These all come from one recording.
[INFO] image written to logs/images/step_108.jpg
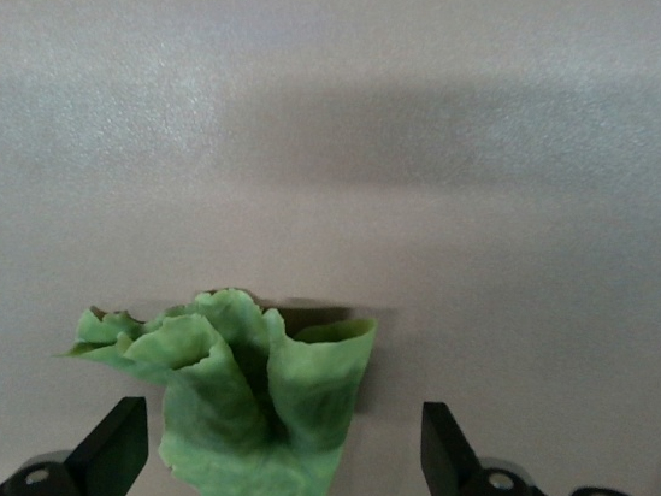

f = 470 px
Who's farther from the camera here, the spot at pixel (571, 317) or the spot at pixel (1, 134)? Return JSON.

{"result": "spot at pixel (571, 317)"}

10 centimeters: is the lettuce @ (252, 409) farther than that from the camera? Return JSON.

{"result": true}

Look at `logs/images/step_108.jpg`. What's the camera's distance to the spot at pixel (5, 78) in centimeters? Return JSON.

{"result_cm": 14}

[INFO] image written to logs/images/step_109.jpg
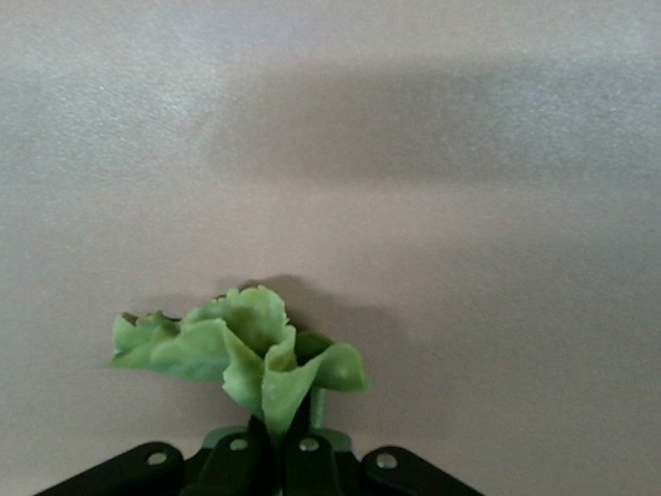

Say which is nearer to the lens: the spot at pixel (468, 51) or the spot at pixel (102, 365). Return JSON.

{"result": "spot at pixel (468, 51)"}

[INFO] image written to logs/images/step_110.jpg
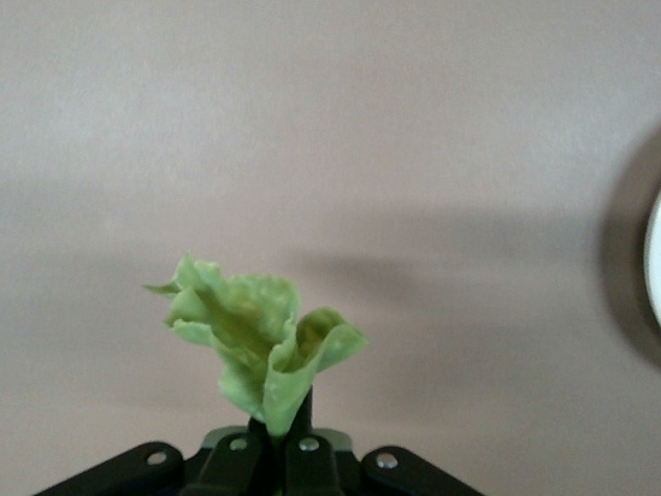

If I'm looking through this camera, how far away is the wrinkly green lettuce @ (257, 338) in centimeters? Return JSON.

{"result_cm": 14}

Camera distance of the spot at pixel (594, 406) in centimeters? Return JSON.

{"result_cm": 32}

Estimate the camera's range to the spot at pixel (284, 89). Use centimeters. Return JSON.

{"result_cm": 28}

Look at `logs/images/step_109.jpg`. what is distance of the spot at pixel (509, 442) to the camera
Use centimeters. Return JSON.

{"result_cm": 17}

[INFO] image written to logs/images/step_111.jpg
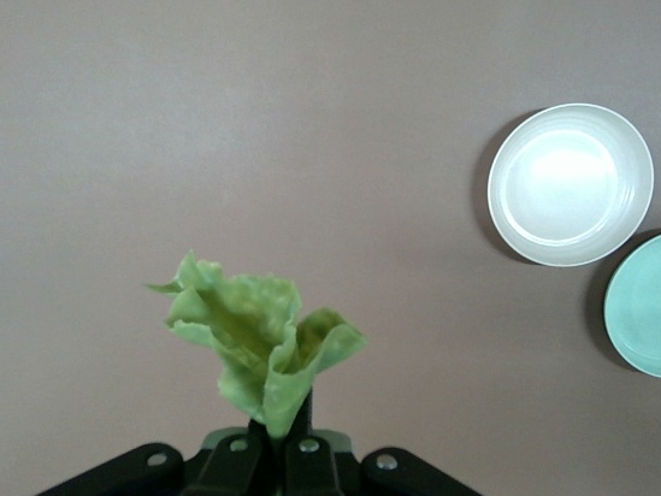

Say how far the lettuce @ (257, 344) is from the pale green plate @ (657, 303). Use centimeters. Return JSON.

{"result_cm": 65}

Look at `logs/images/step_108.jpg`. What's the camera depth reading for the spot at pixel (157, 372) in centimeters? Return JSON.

{"result_cm": 16}

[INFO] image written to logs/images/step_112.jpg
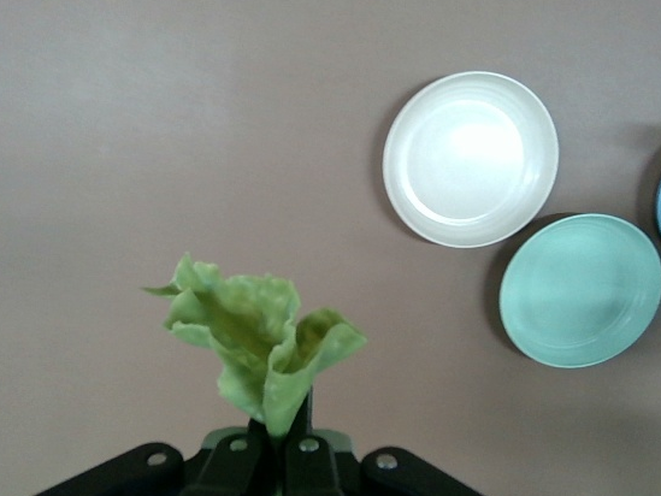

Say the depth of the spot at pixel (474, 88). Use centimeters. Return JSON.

{"result_cm": 52}

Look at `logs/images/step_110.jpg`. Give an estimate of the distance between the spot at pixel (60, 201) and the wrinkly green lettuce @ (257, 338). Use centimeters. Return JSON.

{"result_cm": 22}

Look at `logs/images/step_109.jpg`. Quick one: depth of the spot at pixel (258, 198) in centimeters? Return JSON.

{"result_cm": 14}

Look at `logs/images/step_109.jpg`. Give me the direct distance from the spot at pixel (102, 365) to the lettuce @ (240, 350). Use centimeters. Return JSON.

{"result_cm": 6}

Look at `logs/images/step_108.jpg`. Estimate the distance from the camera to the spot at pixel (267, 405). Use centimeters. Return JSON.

{"result_cm": 16}

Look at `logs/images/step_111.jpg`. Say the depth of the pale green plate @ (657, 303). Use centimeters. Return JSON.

{"result_cm": 61}

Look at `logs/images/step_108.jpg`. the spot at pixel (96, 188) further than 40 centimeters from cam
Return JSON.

{"result": false}

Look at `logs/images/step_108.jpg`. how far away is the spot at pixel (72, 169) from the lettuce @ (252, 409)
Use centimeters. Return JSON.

{"result_cm": 10}

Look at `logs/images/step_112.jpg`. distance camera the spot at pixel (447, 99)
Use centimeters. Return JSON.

{"result_cm": 53}

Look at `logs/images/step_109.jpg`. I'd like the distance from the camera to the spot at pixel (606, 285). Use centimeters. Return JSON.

{"result_cm": 15}

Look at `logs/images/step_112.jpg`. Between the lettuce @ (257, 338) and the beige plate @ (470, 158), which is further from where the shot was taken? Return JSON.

{"result": "beige plate"}

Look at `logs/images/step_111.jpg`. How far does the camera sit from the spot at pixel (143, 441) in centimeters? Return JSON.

{"result_cm": 67}

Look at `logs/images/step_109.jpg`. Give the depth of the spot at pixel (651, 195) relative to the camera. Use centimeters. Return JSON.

{"result_cm": 14}

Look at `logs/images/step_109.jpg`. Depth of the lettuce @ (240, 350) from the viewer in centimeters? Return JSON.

{"result_cm": 13}

